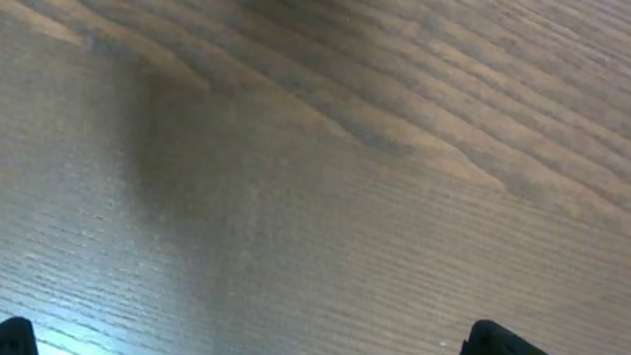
Tell me the distance from the viewpoint to the spot at x=318, y=51.
Answer:
Roughly 26.3 cm.
I want to know how far the spot at x=372, y=206 is from the camera.
Answer:
26.6 cm from the camera.
distance from camera to the spot at x=480, y=145?
Answer:
The depth is 28.6 cm.
Where along the depth axis is the spot at x=377, y=320, counting from the camera?
Answer:
It's roughly 26.3 cm from the lens.
Find the depth of the spot at x=91, y=221.
Answer:
Somewhere near 22.6 cm.
What's the depth to the spot at x=289, y=302?
Answer:
It's about 25.1 cm away.
